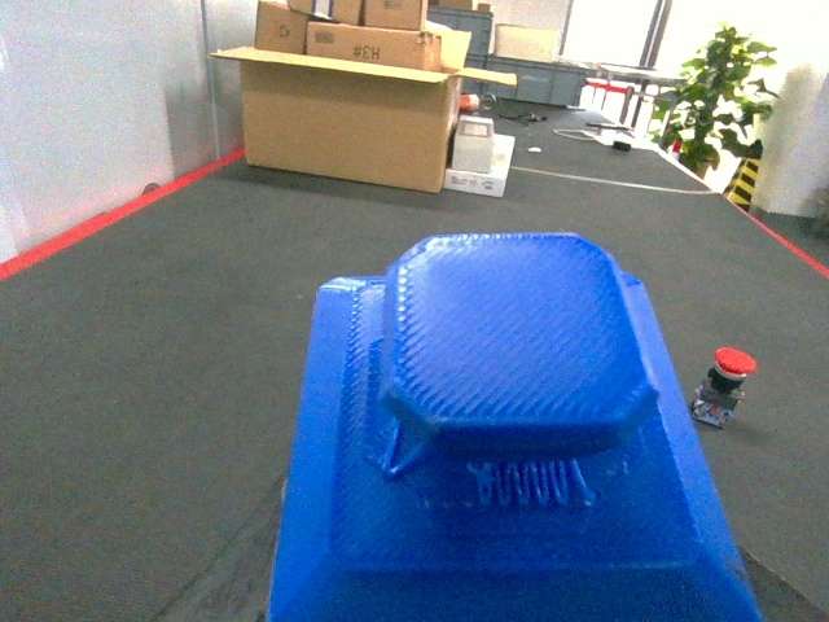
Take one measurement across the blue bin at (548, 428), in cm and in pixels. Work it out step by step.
Actual size ≈ 5.4 cm
Edge pixels: (297, 428), (692, 428)
Size in the image = 692 - 297 = 395 px
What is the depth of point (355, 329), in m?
0.076
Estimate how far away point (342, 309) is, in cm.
7.8
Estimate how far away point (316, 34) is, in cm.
109.3
